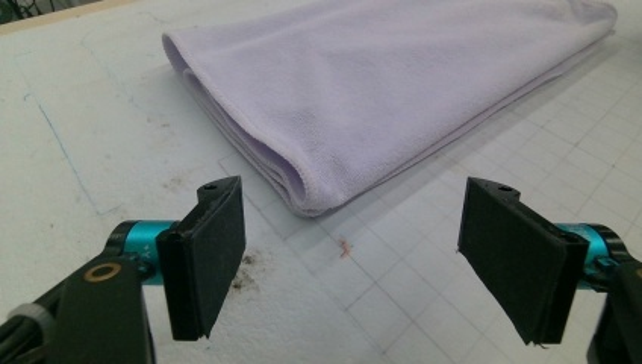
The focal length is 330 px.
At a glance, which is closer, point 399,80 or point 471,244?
point 471,244

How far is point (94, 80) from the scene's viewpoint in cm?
25.8

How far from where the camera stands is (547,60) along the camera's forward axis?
264 mm

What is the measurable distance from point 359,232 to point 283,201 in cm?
4.7

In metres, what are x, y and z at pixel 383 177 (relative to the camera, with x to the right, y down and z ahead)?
(0.037, -0.003, 0.197)

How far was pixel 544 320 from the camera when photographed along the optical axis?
0.070m

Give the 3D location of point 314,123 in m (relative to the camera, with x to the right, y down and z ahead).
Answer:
(-0.004, -0.036, 0.204)

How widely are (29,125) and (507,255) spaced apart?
29.1cm

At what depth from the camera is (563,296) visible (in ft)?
0.224

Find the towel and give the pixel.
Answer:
(379, 97)

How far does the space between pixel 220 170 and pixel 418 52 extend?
178 mm

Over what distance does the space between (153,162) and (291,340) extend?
13.7cm

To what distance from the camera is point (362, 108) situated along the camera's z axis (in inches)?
8.60

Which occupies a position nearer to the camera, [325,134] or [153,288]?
[153,288]

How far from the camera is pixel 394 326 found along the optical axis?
0.147 metres

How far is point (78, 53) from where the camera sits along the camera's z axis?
28.3 cm

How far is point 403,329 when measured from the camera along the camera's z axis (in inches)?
5.77
